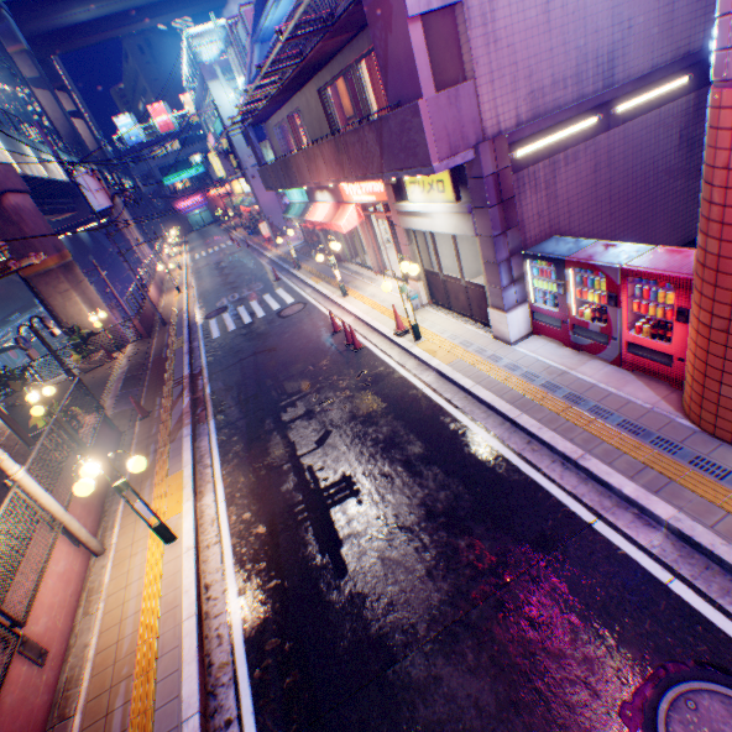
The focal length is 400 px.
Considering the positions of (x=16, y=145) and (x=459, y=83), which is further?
(x=16, y=145)

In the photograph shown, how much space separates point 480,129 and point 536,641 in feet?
26.7

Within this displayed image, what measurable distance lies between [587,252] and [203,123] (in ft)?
151

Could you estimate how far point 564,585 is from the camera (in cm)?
504

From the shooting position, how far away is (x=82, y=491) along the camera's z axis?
246 inches

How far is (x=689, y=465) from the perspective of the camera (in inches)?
220

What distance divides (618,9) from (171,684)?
13612 millimetres

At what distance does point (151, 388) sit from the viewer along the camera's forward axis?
1454 centimetres

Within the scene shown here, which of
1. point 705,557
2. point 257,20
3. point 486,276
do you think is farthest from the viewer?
point 257,20

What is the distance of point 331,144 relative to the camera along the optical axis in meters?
10.9

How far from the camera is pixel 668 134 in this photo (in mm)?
9195

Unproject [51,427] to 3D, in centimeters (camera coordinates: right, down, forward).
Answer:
(-674, 131, 843)

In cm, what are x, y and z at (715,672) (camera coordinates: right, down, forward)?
(347, 304, 397)

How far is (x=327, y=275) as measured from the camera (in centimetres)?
1966

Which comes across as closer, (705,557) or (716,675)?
(716,675)

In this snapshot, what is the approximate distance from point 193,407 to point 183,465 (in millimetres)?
3251

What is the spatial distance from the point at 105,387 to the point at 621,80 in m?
18.7

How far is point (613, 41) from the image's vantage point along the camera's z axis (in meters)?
7.79

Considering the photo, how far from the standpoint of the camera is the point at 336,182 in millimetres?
12021

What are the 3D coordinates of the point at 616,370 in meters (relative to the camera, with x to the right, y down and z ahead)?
(4.79, 0.08, 7.62)

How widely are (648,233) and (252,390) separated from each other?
11.7m

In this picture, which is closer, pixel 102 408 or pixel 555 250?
pixel 555 250

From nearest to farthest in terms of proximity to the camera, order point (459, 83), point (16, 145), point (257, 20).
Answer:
1. point (459, 83)
2. point (257, 20)
3. point (16, 145)
